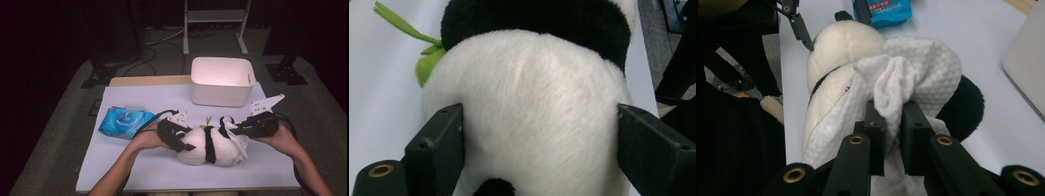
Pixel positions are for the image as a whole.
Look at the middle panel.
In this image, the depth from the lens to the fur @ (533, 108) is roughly 76 millimetres.
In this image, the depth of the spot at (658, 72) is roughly 1080 millimetres.
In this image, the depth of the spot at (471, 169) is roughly 87 millimetres.
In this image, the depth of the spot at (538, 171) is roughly 75 millimetres.
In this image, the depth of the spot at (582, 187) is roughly 79 millimetres.
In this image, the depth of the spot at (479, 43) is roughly 92 millimetres.
